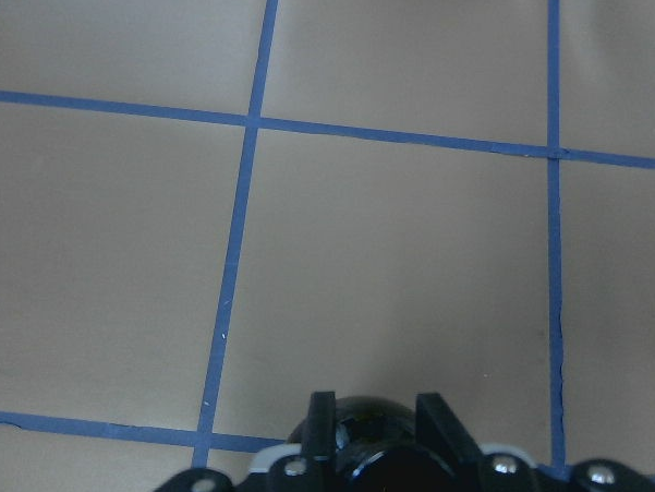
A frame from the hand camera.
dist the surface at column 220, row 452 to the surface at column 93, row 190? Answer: 21.6 centimeters
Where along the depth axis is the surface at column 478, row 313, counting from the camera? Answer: 37.0 centimeters
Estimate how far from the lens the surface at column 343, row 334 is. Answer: 36.4 centimeters
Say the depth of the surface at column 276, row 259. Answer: 37.8 centimeters
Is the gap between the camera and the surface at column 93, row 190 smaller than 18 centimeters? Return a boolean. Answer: false
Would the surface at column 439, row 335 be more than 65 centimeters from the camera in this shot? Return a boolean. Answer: false
